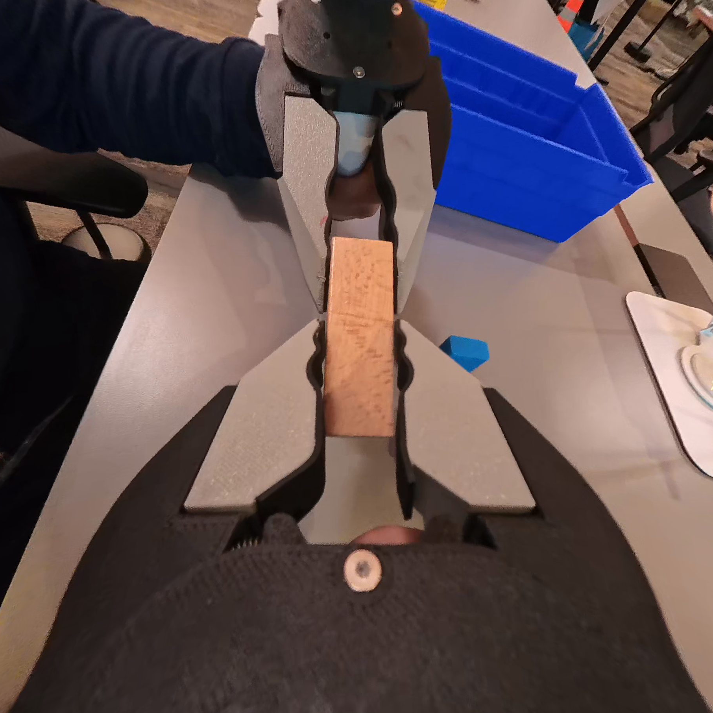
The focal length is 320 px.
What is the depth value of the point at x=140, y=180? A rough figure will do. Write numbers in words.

fourteen inches

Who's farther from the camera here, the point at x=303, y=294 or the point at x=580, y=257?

the point at x=580, y=257

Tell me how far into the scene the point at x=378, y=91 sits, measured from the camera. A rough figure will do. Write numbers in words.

six inches

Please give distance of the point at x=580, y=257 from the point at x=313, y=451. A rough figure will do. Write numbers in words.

nineteen inches

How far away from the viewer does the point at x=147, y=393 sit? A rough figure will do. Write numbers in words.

eight inches

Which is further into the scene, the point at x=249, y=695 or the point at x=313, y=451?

the point at x=313, y=451

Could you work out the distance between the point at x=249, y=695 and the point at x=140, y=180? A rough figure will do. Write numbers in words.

nineteen inches

